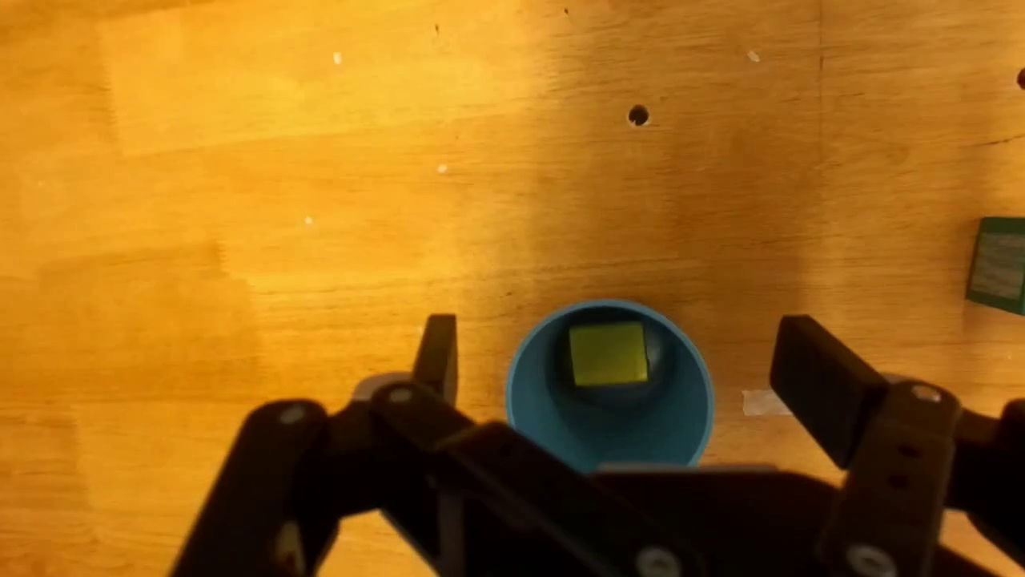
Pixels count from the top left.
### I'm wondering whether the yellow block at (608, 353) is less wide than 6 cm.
yes

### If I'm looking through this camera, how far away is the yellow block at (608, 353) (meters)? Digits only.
0.265

